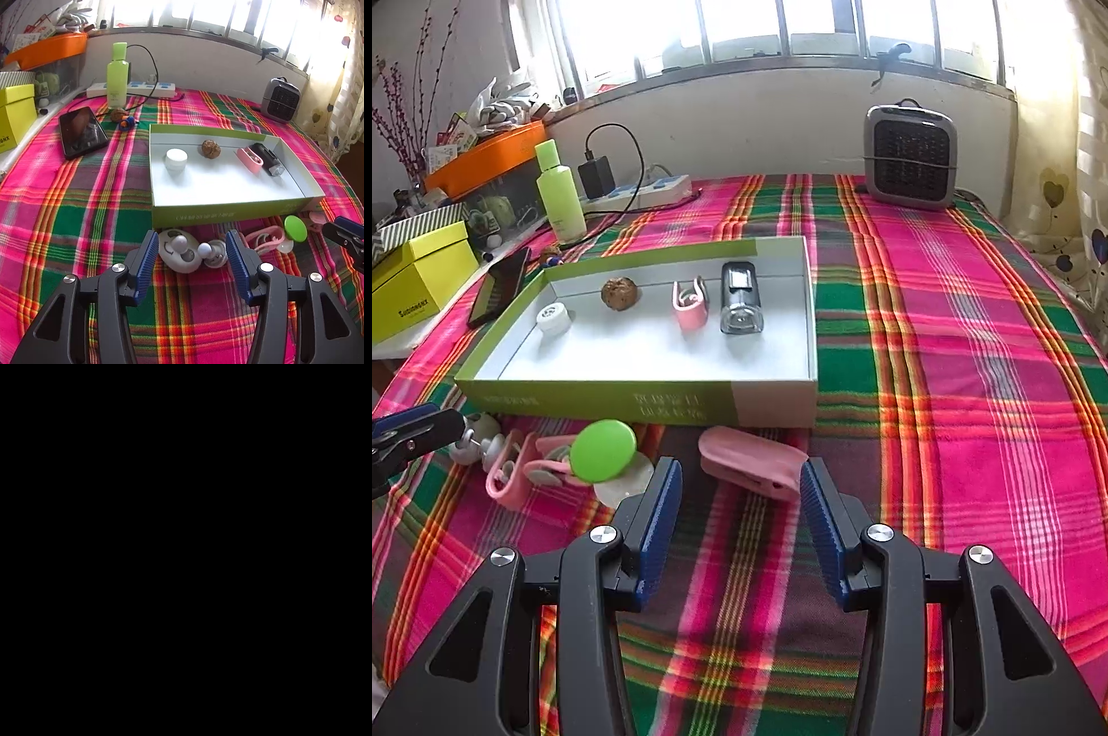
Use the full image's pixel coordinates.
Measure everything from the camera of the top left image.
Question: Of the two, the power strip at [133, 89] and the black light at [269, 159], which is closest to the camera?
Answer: the black light

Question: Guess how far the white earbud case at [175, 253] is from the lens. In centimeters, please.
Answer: 12.7 centimetres

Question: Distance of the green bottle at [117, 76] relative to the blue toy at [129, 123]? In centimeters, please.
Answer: 12.9 centimetres

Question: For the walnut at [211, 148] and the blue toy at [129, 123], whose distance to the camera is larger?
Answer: the blue toy

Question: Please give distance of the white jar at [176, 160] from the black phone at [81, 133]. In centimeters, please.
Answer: 17.5 centimetres

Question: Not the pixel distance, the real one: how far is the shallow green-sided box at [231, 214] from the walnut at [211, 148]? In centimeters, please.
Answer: 10.8 centimetres

